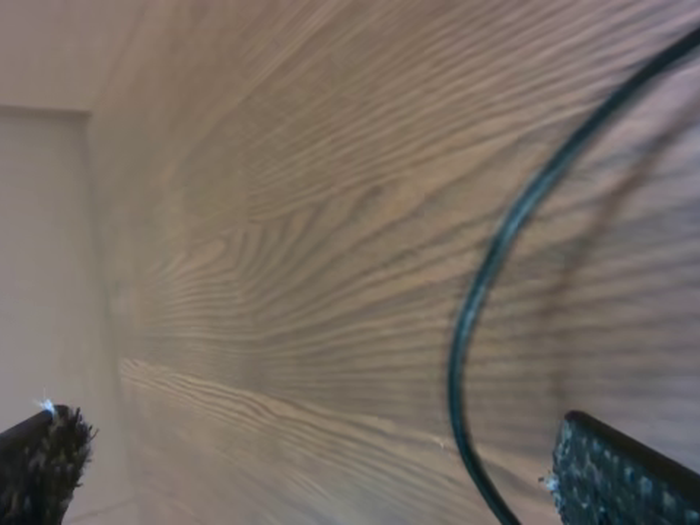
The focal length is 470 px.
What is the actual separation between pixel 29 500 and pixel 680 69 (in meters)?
0.177

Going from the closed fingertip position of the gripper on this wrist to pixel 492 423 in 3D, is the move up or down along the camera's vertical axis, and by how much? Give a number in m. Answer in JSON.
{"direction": "down", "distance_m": 0.029}

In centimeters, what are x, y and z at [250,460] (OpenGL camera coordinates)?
(-7.8, -15.4, -36.6)

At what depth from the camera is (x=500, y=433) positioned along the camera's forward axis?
0.187 meters

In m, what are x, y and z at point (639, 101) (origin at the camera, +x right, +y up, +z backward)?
(0.083, 0.046, -0.139)

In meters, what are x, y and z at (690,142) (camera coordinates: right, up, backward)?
(0.092, 0.033, -0.131)

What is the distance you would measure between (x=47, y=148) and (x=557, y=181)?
815mm

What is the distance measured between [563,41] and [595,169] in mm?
43

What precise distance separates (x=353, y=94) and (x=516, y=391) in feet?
0.502

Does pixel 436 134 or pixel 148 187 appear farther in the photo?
pixel 148 187

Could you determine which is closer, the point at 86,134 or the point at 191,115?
the point at 191,115

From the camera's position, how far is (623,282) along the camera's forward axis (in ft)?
0.485

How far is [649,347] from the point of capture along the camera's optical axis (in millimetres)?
144

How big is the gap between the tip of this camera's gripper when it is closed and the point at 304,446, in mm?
224

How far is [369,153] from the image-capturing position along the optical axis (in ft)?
0.744

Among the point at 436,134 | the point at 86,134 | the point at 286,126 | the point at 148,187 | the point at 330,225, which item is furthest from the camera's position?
the point at 86,134

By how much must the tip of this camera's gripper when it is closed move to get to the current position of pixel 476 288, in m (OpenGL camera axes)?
(0.054, 0.024, -0.094)

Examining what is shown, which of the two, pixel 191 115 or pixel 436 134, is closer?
pixel 436 134

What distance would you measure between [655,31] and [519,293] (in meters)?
0.089

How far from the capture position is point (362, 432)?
0.836ft

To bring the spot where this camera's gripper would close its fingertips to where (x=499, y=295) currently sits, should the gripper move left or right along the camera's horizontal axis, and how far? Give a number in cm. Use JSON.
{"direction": "right", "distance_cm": 6.1}

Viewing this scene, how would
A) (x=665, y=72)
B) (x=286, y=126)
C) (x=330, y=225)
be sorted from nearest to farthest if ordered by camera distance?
1. (x=665, y=72)
2. (x=330, y=225)
3. (x=286, y=126)

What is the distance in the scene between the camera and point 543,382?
0.172m

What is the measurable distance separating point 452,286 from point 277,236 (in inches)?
5.36

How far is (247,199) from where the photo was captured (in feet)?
1.067

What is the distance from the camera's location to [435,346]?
20.9 centimetres

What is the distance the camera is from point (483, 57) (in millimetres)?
176
